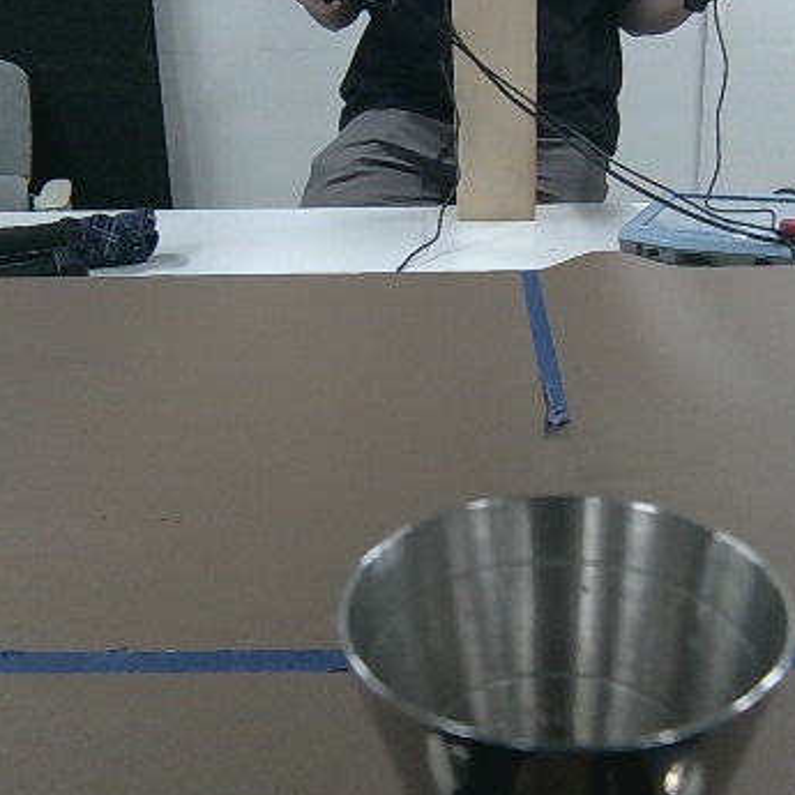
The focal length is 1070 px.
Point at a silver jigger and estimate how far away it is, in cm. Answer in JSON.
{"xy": [565, 660], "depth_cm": 13.8}
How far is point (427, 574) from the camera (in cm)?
13.2
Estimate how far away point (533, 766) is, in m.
0.107
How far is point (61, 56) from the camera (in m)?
2.296
